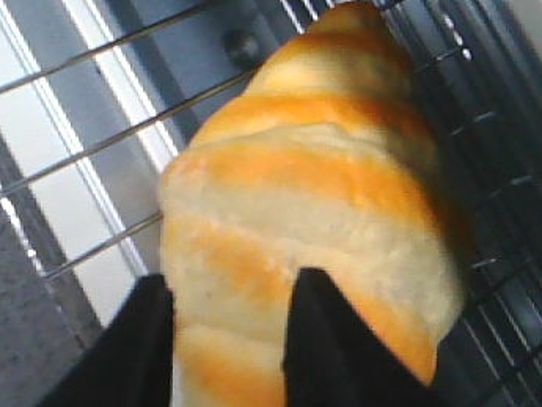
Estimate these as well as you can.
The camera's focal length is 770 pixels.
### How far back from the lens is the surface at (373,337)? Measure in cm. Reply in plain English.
The surface at (373,337) is at a depth of 10cm.

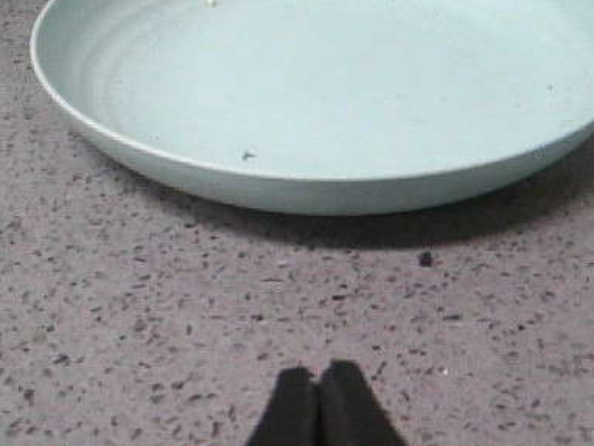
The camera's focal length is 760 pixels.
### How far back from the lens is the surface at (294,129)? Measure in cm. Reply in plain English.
The surface at (294,129) is at a depth of 25cm.

